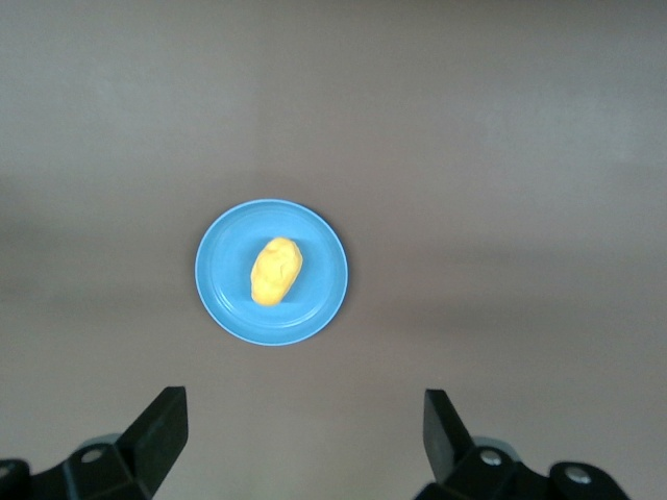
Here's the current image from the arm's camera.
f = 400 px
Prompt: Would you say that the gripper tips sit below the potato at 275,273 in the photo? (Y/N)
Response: Y.

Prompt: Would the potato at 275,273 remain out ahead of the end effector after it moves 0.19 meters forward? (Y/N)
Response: Y

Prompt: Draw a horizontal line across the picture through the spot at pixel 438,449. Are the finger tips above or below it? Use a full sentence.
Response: In the picture, the finger tips are above the spot at pixel 438,449.

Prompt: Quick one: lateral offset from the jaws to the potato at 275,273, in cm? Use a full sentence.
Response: I need to move sideways to line up with the potato at 275,273, and the move is 5.9 centimeters left.

